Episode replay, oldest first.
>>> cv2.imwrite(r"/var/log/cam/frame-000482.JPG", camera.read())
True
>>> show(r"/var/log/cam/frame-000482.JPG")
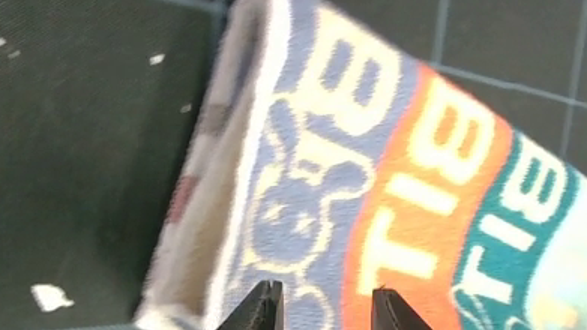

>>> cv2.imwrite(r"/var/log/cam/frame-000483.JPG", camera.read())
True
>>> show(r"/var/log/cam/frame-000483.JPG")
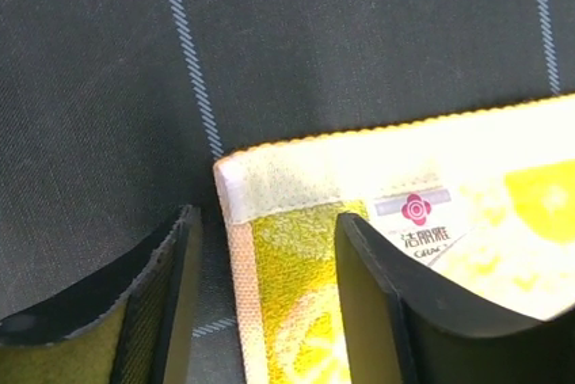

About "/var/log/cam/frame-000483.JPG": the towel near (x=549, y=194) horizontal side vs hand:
Right
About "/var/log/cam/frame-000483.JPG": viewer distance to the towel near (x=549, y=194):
17.0 cm
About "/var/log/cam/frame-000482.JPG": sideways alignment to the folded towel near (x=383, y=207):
Right by 2.1 cm
